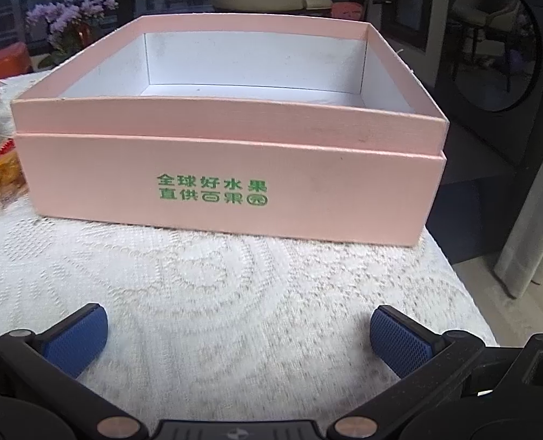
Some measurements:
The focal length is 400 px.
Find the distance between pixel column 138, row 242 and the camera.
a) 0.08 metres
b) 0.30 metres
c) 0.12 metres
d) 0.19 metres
d
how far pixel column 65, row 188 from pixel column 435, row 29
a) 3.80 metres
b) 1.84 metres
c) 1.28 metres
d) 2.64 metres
b
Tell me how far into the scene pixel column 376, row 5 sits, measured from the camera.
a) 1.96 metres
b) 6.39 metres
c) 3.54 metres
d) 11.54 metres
a
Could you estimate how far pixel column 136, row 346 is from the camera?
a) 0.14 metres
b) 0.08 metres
a
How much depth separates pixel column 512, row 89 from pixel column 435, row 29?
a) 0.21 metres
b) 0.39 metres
b
